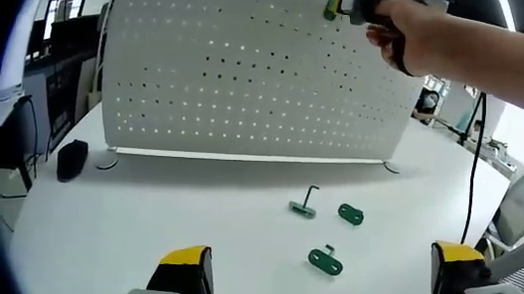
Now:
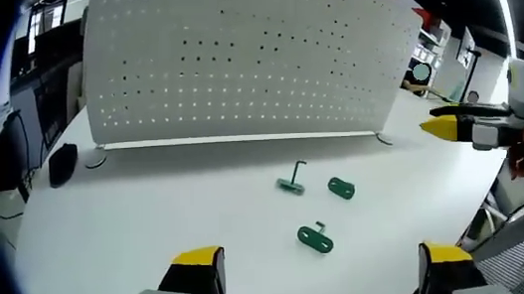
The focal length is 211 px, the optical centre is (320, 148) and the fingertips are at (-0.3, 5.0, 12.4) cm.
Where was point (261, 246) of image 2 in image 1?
[271, 266]
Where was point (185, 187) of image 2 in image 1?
[198, 201]
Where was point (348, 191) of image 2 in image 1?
[357, 217]
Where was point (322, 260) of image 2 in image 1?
[331, 282]
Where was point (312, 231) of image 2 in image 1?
[323, 254]
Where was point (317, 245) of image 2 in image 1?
[327, 268]
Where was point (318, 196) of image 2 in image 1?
[329, 220]
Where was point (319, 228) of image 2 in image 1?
[329, 251]
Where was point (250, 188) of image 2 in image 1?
[261, 208]
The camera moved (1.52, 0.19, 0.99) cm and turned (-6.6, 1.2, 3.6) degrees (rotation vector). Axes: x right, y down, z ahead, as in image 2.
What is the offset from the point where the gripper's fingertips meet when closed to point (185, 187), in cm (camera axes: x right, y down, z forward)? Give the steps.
Match in image 1: (198, 201)
Lens distortion: too large to triangulate
Estimated depth ≈ 24.9 cm
Right of the camera ≈ -18.9 cm
Down from the camera ≈ 5.4 cm
Offset = (right, down, depth) - fingertips = (-18.9, 5.4, 24.9) - (-0.3, 5.0, 12.4) = (-18.6, 0.4, 12.5) cm
Would the fingertips close on that exact spot? no
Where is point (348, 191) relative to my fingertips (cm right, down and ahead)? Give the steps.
Match in image 1: (357, 217)
Lens distortion: small
With the camera's turn undone = (357, 217) rotated by (6.6, -1.2, -3.6) degrees = (355, 189)
Parallax in x = 355 - 348 = 7 px, too small to triangulate
Estimated depth ≈ 32.3 cm
Right of the camera ≈ 4.4 cm
Down from the camera ≈ 6.7 cm
Offset = (right, down, depth) - fingertips = (4.4, 6.7, 32.3) - (-0.3, 5.0, 12.4) = (4.7, 1.7, 19.9) cm
Would the fingertips close on that exact spot? no
